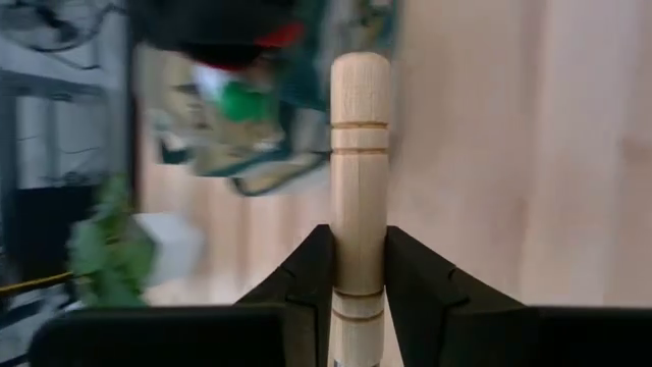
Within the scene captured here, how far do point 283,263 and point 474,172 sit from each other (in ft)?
0.663

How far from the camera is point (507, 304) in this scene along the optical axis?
59mm

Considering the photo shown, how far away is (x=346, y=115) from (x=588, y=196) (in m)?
0.200

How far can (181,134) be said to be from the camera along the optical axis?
219mm

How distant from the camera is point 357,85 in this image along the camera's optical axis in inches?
3.44

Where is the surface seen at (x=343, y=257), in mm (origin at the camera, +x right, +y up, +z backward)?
(4, -20, -94)

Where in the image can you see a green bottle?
[241,102]

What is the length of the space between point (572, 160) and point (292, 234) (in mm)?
237

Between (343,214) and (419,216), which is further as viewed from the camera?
(419,216)

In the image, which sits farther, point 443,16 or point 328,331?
point 443,16

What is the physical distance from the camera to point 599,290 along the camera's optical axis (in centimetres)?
20.5

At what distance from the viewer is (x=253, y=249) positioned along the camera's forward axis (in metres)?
0.362

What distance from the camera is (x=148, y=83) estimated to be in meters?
0.225

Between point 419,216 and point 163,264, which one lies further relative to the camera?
point 163,264

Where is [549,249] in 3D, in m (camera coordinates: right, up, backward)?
(0.147, -0.042, -0.218)

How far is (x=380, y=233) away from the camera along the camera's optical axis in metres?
0.094

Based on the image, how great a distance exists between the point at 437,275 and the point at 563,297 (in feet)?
0.667

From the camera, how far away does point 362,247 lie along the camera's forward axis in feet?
0.305
